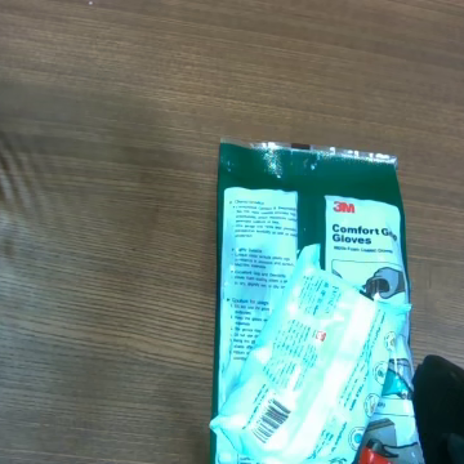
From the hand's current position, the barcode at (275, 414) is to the right.
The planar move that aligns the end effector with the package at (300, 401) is 0.054m to the right and 0.108m down.
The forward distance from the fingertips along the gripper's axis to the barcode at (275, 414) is 0.088m.
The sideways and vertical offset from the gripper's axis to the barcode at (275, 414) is 0.040m to the right and 0.114m down.
